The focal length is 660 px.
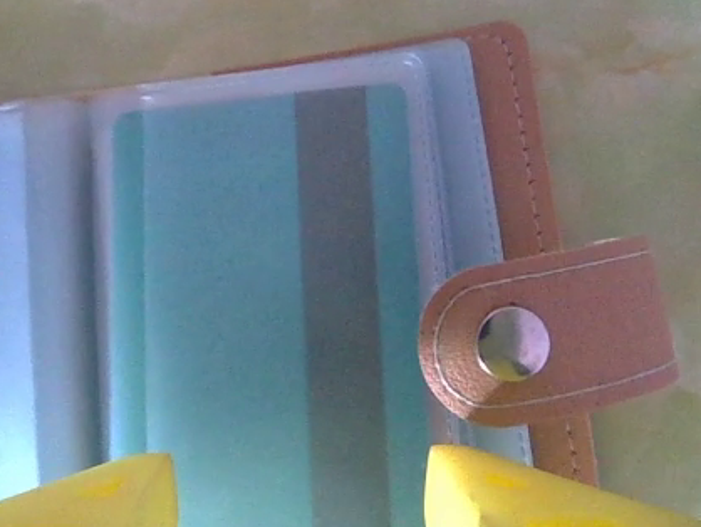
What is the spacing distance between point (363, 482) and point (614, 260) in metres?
0.054

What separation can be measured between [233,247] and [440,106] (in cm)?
4.4

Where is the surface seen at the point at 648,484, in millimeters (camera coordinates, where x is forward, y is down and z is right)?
(112, 36, 48)

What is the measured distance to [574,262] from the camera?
10.4 centimetres

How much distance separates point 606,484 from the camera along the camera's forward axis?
113 mm

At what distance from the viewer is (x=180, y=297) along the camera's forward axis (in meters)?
0.114

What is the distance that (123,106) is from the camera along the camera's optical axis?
120 millimetres

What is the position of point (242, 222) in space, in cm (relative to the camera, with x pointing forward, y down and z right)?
(11.4, -0.7, -1.9)

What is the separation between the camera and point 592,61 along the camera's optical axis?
0.391 feet

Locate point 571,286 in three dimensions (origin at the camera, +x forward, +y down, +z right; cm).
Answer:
(10.4, 0.3, 3.4)

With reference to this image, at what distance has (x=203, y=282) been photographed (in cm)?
11.4

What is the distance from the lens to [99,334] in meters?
0.117

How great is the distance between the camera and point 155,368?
113 millimetres

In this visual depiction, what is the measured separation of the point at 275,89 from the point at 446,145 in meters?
0.032

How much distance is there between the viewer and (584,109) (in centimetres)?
11.9

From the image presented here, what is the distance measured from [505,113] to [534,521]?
69 millimetres

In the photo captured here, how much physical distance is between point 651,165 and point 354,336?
5.9cm

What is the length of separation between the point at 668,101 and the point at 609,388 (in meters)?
0.052
